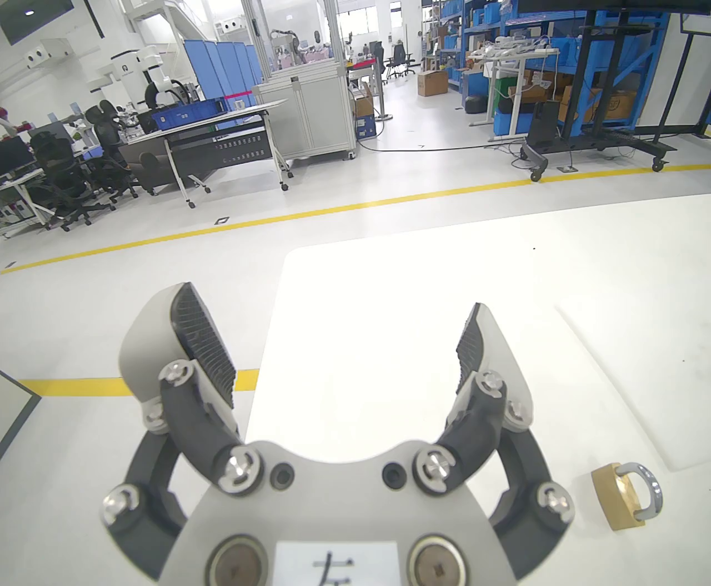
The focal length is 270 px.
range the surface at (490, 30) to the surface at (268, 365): 4.81 metres.
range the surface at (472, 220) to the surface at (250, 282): 1.44 metres.
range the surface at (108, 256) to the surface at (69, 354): 1.17 metres.
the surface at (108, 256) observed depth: 2.24 metres.
